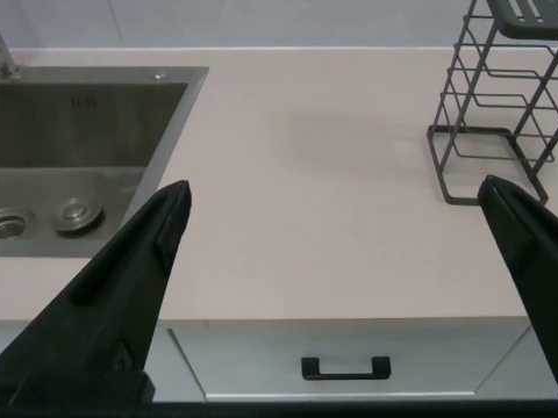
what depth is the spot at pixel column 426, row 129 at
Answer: The z-distance from the camera to the spot at pixel column 426, row 129 is 51.9 centimeters.
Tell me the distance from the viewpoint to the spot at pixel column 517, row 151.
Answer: Judging by eye, the spot at pixel column 517, row 151 is 46.9 centimeters from the camera.
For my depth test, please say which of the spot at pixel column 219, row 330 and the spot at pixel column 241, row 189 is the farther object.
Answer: As for the spot at pixel column 219, row 330 and the spot at pixel column 241, row 189, the farther away is the spot at pixel column 241, row 189.
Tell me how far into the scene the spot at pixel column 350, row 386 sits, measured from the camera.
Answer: The camera is separated from the spot at pixel column 350, row 386 by 45.5 centimeters.
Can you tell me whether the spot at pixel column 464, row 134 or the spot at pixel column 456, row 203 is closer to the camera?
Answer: Between the spot at pixel column 464, row 134 and the spot at pixel column 456, row 203, the one that comes first in depth is the spot at pixel column 456, row 203.
